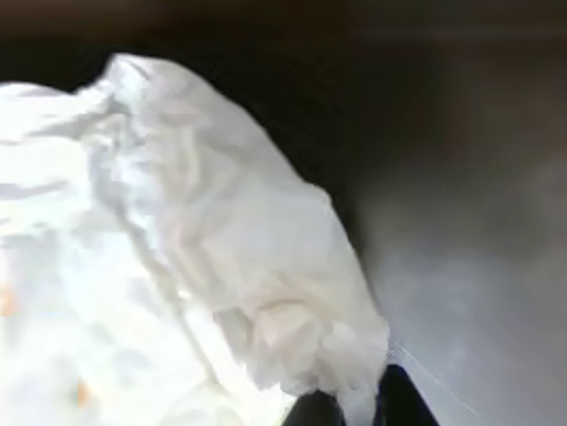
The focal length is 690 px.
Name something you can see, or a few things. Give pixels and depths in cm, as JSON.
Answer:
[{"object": "crumpled silvery-white wrapper", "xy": [95, 336], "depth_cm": 12.0}]

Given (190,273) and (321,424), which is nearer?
(321,424)

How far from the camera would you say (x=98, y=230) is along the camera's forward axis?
0.12 meters

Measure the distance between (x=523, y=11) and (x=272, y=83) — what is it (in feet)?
0.15

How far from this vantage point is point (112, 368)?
0.397 feet

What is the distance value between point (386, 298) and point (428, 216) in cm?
1.8

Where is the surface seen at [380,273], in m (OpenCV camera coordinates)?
(0.018, 0.011, 0.128)

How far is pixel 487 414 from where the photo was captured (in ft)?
0.45

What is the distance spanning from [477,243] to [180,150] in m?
0.06

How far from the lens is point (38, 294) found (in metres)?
0.12

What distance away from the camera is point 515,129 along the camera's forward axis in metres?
0.12

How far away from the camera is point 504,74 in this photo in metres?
0.12

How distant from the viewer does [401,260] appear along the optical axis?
12.7 cm

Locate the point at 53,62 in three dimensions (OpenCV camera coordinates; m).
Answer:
(-0.040, -0.026, 0.122)

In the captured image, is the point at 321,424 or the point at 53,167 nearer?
the point at 321,424

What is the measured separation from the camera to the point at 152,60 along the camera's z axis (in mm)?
113
